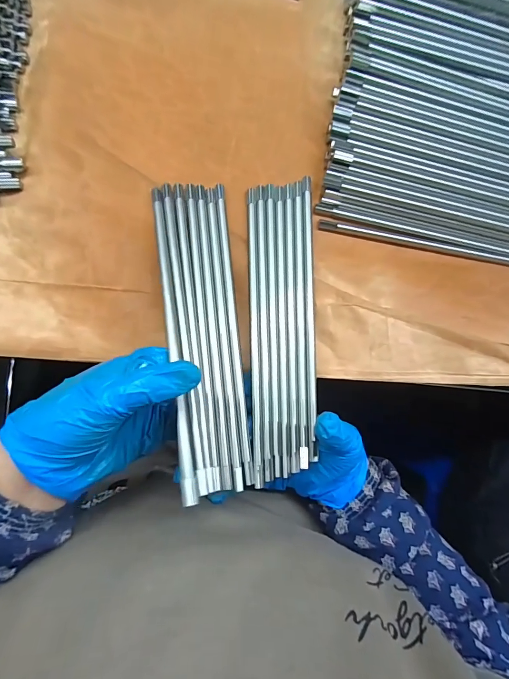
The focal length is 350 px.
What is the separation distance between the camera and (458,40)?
0.310 m

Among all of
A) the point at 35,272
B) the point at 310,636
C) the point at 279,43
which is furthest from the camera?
the point at 279,43

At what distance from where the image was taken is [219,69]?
0.303 m

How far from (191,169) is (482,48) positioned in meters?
0.279

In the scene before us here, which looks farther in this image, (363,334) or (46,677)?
(363,334)

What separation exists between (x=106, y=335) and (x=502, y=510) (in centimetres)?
55.8

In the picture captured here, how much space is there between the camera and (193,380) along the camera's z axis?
0.204 m

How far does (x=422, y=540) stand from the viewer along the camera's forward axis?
0.978 feet

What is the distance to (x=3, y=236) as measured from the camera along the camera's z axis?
0.879 feet

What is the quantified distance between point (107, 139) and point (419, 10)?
11.03 inches

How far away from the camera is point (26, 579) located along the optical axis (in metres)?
0.208

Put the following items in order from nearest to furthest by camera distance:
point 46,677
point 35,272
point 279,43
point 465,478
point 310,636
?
point 46,677
point 310,636
point 35,272
point 279,43
point 465,478

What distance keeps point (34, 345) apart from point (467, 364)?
1.142 ft

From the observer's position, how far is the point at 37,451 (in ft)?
0.628

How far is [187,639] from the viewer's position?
0.182 metres

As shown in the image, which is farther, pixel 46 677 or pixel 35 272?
pixel 35 272

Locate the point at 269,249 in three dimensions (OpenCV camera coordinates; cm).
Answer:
(1.2, -7.5, 29.4)

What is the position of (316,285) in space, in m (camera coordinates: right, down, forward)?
(0.052, -0.045, 0.299)

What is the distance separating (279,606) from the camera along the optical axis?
198mm

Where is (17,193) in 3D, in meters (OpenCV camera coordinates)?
(-0.180, -0.111, 0.270)

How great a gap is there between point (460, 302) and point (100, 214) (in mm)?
304

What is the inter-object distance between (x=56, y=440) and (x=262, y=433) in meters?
0.136
